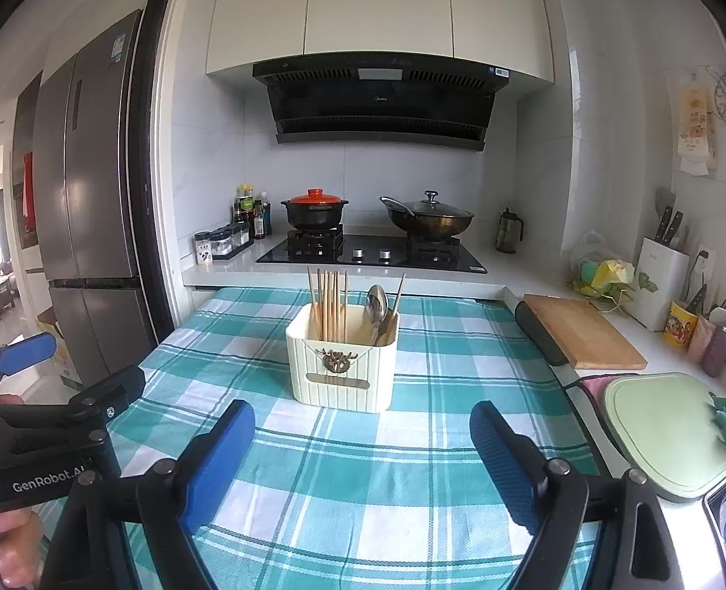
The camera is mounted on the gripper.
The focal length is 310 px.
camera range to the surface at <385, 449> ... 39.1 cm
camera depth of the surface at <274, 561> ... 22.4 cm
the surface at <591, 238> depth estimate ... 80.6 cm
